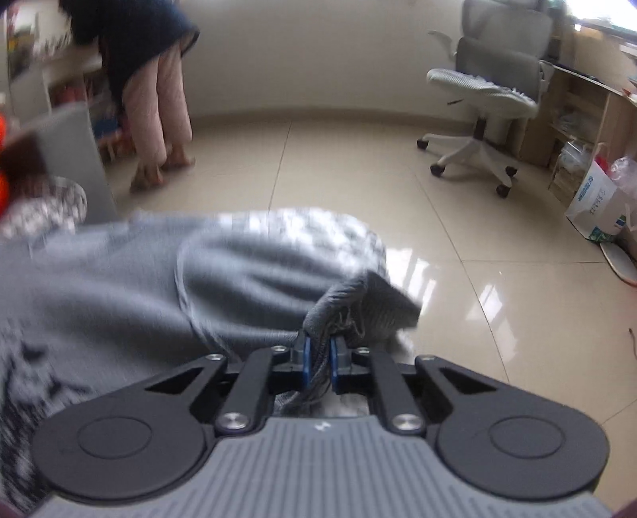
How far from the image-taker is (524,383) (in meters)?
0.524

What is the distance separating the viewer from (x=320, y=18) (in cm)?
132.0

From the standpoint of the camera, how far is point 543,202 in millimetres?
1135

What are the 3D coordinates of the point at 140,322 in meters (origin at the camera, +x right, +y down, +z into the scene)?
(-0.115, 0.037, 0.162)

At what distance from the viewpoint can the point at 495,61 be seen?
0.997 meters

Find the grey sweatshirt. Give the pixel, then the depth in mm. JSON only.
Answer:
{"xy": [120, 287], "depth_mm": 186}

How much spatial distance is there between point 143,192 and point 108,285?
3.977 feet

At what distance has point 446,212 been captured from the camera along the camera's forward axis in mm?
1013

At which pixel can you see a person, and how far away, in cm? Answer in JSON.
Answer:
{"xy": [151, 80], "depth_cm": 86.9}

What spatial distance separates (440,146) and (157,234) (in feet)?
5.347

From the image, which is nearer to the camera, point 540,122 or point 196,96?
point 540,122

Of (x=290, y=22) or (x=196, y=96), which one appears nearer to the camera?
(x=290, y=22)

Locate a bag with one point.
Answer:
(597,207)

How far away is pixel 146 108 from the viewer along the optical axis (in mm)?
933

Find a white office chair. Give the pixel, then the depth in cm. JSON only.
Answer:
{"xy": [486, 92], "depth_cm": 85.5}

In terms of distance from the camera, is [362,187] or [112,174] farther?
[112,174]

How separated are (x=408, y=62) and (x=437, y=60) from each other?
8.05 inches

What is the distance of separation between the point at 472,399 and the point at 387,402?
2.3 centimetres

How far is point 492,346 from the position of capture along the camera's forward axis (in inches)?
23.83

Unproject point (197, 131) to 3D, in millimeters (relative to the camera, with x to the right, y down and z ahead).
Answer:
(-808, -872, 1684)

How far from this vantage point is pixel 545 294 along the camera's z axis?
720 millimetres
